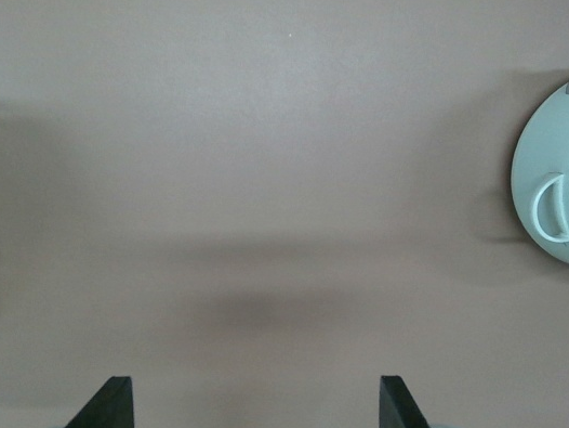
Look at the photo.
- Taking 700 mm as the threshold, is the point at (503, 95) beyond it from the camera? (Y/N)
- N
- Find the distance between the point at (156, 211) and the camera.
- 53.7 cm
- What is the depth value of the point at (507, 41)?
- 51.5 cm
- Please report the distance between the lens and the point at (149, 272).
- 54.8 cm
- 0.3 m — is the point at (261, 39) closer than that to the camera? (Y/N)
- N
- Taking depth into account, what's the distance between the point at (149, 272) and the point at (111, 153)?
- 15.9 cm
